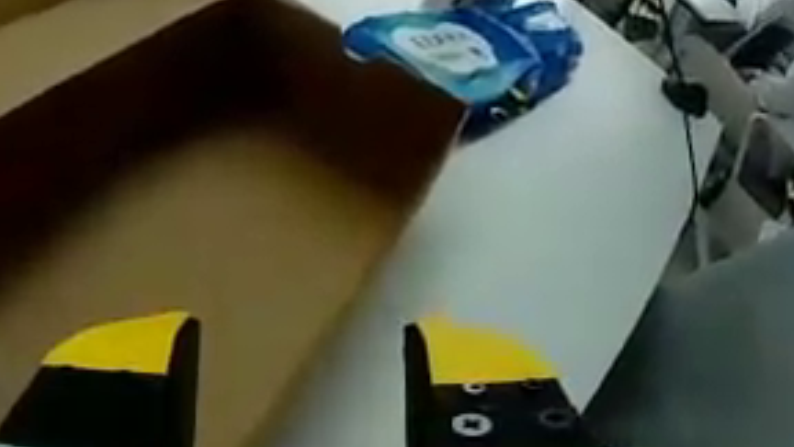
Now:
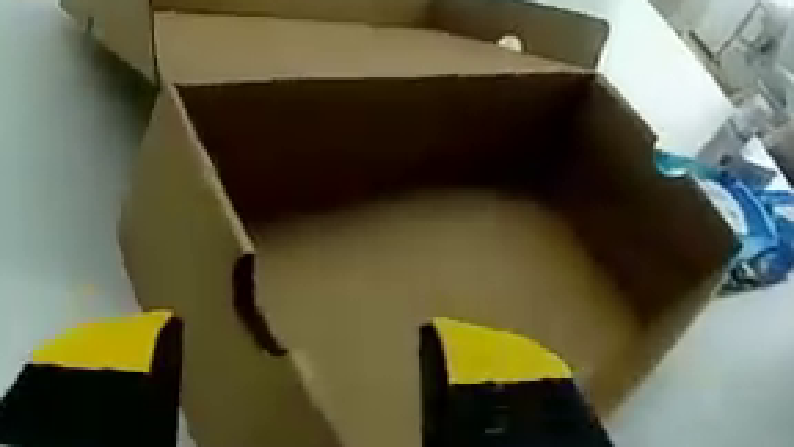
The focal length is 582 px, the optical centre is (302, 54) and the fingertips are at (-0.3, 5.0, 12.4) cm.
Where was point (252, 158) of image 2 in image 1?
out of view
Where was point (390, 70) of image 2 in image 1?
[44, 80]
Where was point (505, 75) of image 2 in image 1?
[164, 28]
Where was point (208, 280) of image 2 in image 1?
out of view
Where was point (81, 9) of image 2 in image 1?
out of view
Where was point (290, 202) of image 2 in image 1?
[9, 245]
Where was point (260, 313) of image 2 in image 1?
out of view
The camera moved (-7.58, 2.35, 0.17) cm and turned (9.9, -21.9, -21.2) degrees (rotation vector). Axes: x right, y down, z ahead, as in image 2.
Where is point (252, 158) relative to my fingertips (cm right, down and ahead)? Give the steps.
Same point in image 1: out of view, so can't triangulate
Estimated depth ≈ 23.3 cm
Right of the camera = (x - centre x) * depth / focal length = (252 - 302) * 23.3 / 582 = -2.0 cm
Down from the camera = (y - centre y) * depth / focal length = (158 - 54) * 23.3 / 582 = 4.2 cm
From the fingertips = (right, down, depth) - fingertips = (-2.0, 4.2, 23.3) - (-0.3, 5.0, 12.4) = (-1.7, -0.8, 10.9) cm
Between the fingers? no
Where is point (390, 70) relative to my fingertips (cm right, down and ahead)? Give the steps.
Same point in image 1: (44, 80)
Lens distortion: too large to triangulate
Estimated depth ≈ 25.9 cm
Right of the camera = (x - centre x) * depth / focal length = (390 - 302) * 25.9 / 582 = 3.9 cm
Down from the camera = (y - centre y) * depth / focal length = (70 - 54) * 25.9 / 582 = 0.7 cm
From the fingertips = (right, down, depth) - fingertips = (3.9, 0.7, 25.9) - (-0.3, 5.0, 12.4) = (4.2, -4.3, 13.5) cm
Between the fingers? no
